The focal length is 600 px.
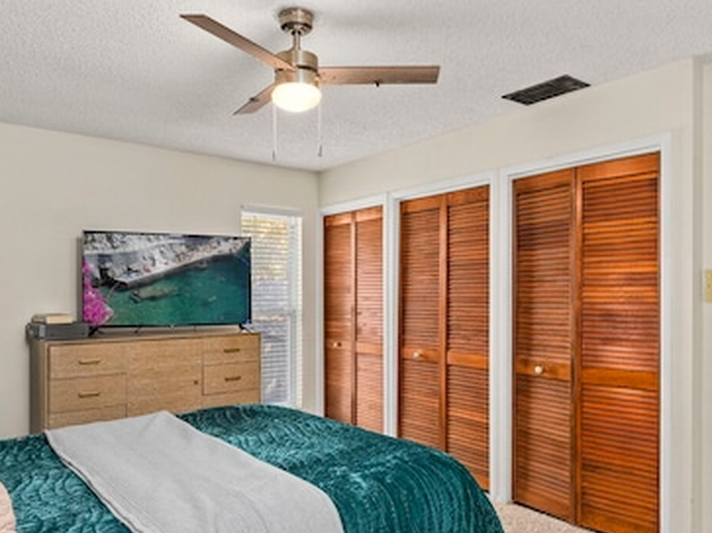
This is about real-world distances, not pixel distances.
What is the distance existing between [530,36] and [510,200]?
127 cm

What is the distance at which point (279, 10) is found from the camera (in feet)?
7.71

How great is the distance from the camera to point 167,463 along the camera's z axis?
6.68ft

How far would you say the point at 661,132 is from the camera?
9.68ft

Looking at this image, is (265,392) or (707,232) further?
(265,392)

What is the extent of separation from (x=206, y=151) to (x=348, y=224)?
1278 millimetres

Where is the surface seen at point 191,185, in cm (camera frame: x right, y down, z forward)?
(-129, -63, 472)

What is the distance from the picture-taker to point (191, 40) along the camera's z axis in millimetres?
2649

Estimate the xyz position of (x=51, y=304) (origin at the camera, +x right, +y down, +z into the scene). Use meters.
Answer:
(-2.07, 0.26, 4.09)

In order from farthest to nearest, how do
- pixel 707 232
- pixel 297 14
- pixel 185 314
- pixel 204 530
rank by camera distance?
pixel 185 314, pixel 707 232, pixel 297 14, pixel 204 530

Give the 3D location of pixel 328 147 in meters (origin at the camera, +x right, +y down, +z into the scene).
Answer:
(-0.20, -0.89, 4.55)

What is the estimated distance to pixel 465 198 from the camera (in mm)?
4060

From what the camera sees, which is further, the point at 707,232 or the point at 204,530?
the point at 707,232

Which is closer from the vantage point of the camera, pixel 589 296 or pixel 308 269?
pixel 589 296

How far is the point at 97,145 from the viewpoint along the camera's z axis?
4.30 metres

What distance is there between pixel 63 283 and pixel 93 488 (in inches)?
105

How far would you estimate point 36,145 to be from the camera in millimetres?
4049

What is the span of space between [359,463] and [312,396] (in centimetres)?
335

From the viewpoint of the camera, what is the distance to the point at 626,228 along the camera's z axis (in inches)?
123

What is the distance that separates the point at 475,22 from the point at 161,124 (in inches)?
90.6

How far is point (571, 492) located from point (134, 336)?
2.97 m

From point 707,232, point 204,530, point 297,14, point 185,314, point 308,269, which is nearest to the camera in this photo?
point 204,530

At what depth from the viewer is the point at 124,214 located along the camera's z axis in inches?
173
